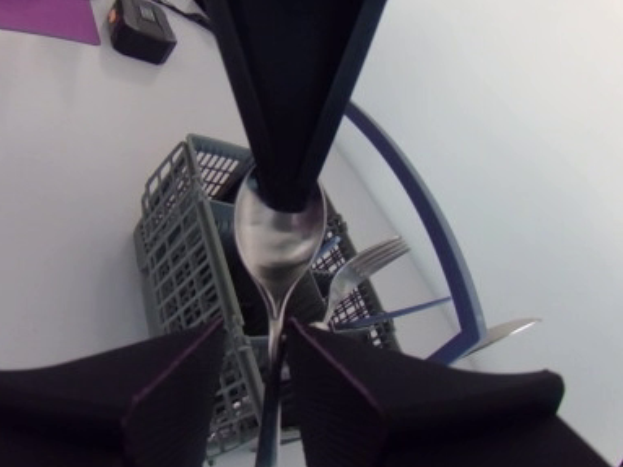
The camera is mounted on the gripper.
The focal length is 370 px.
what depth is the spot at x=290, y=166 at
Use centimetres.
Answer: 9.5 cm
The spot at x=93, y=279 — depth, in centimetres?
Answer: 25.9 cm
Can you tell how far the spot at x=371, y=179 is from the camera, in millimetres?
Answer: 821 mm
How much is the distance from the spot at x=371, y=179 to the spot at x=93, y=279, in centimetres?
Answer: 66.0 cm
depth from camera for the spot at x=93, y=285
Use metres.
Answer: 0.257 m
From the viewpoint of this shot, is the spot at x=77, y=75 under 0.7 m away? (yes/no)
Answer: Yes
